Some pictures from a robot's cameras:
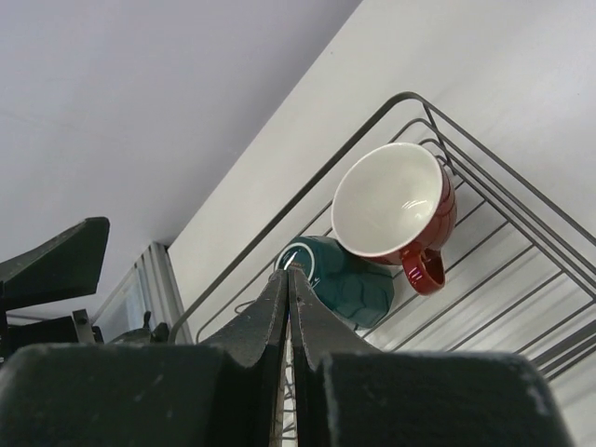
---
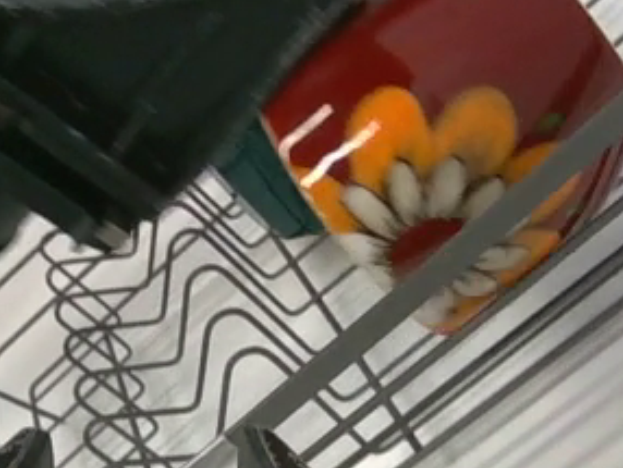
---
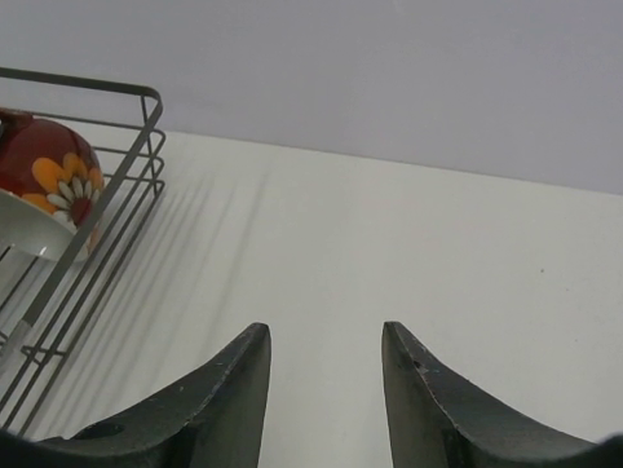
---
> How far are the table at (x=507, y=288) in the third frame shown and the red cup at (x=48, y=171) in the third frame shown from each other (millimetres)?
roughly 374mm
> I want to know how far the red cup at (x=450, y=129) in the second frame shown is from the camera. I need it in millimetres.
roughly 233mm
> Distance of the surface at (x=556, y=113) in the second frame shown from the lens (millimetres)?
roughly 241mm
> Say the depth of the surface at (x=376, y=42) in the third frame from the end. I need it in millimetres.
roughly 542mm
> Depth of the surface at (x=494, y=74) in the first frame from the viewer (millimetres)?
roughly 404mm
